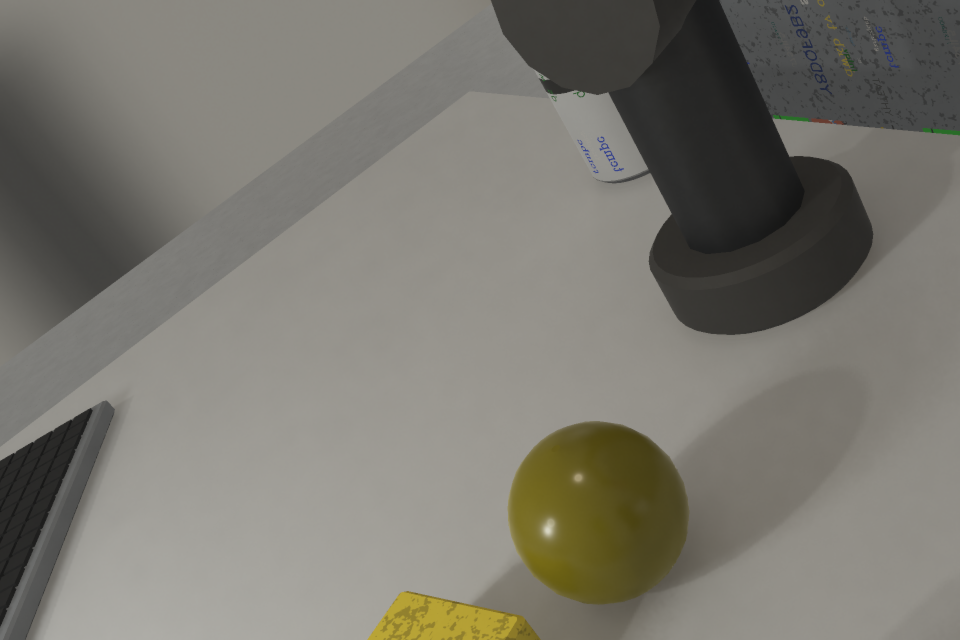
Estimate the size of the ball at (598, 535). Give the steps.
Physical size ≈ 6.4 cm
Edges: (598, 421), (598, 604)
Size in pixels = 604 - 421 = 183 px
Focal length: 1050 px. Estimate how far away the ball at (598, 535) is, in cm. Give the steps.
Depth = focal length · physical size / size in pixels = 1050 · 6.4 / 183 = 36.7 cm
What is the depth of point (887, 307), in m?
0.450
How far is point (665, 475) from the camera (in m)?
0.371
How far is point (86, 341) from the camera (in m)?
4.081
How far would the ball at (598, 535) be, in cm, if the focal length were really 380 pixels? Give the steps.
Depth = focal length · physical size / size in pixels = 380 · 6.4 / 183 = 13.3 cm
